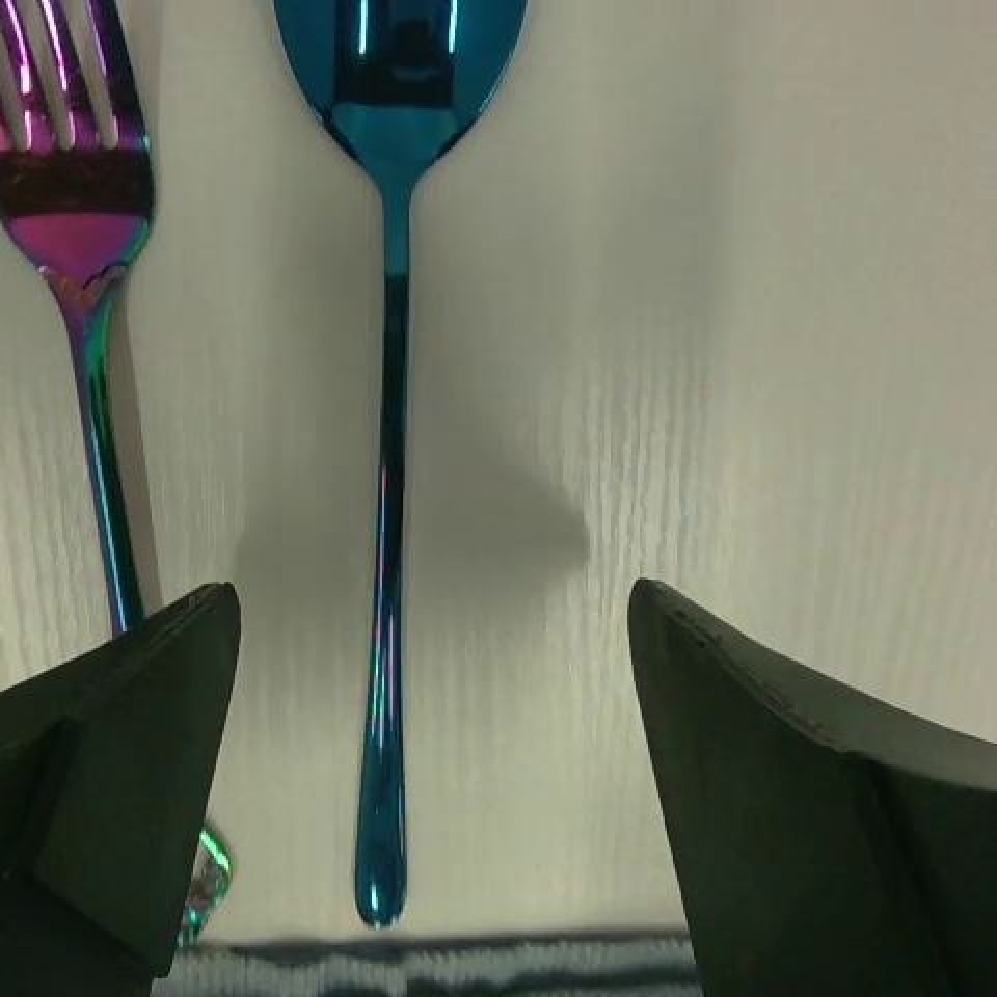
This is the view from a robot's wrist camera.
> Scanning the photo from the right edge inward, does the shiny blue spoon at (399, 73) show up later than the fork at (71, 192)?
no
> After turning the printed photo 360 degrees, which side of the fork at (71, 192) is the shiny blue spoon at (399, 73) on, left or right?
right
